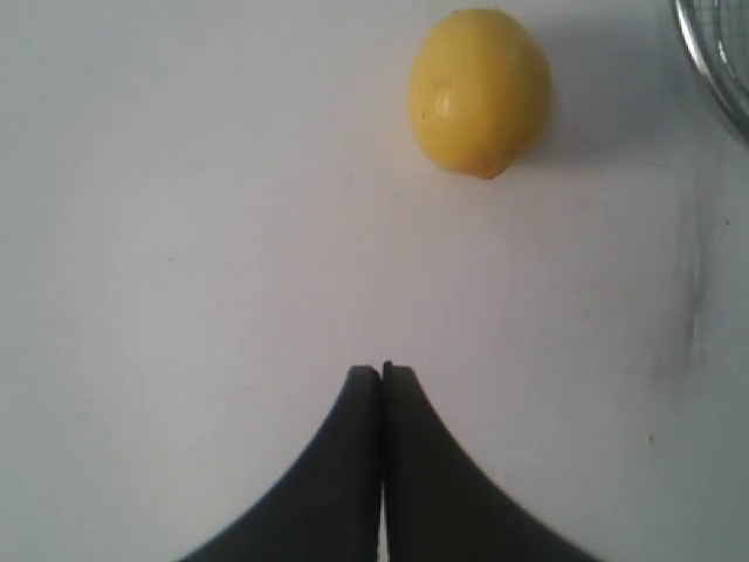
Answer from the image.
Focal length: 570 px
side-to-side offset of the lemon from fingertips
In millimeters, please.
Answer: right: 39
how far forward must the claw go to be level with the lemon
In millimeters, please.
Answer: 122
